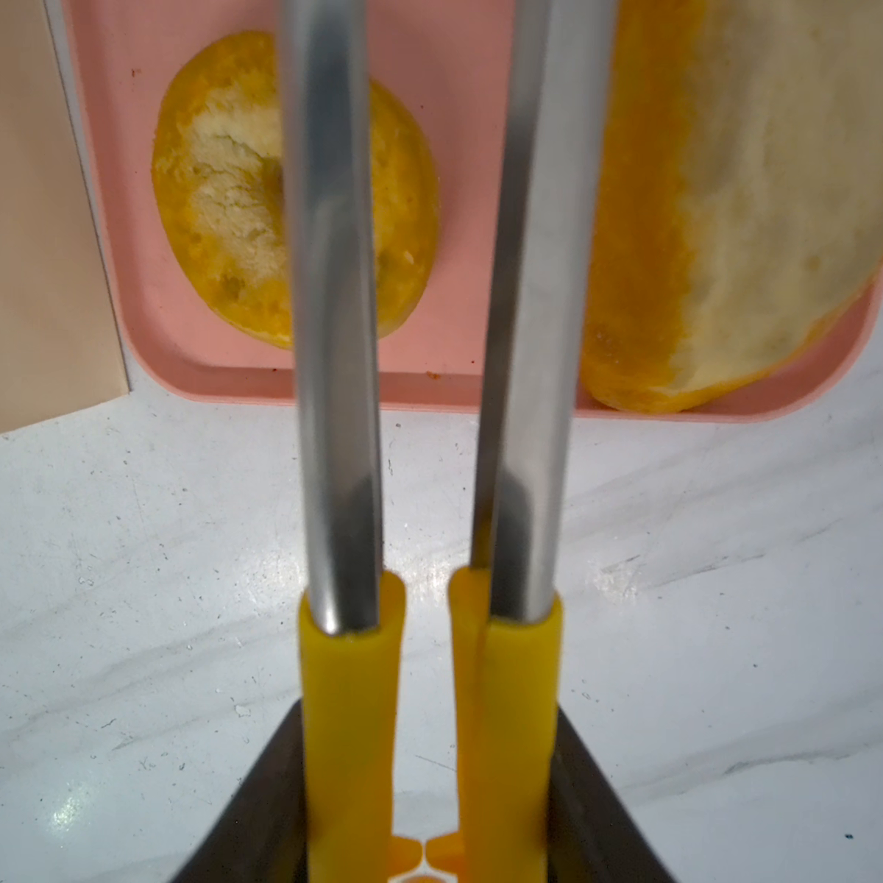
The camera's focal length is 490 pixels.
What horizontal-and-vertical displacement aligns the gripper with the pink tray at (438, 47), in cm?
=> Translate 0.2 centimetres to the right and 12.4 centimetres up.
What is the remaining forward travel for the fingers to reach the pink tray, in cm?
=> Close to 13.8 centimetres.
